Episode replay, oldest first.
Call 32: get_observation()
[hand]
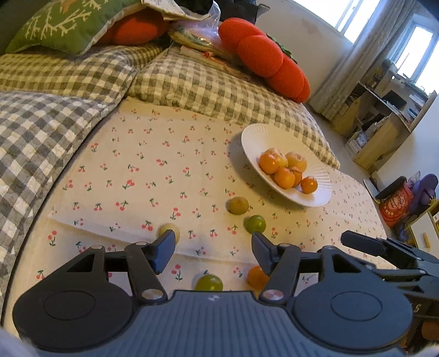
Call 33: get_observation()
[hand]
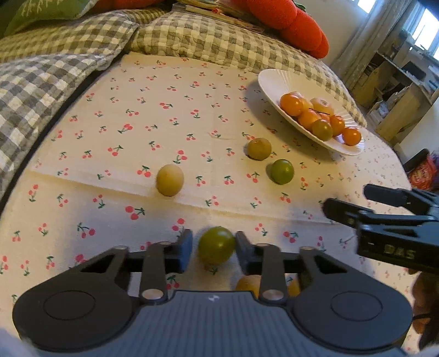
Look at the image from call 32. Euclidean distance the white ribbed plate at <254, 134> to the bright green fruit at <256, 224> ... 19.6 cm
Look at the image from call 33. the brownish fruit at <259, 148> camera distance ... 22.8 cm
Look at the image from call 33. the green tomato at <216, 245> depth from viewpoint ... 14.3 cm
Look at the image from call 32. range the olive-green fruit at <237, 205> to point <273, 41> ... 50.4 cm
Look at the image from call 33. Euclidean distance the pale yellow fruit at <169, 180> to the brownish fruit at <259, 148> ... 11.2 cm
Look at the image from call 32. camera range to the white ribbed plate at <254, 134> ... 39.4 cm
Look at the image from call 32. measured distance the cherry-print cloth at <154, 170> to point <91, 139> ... 12.4 cm
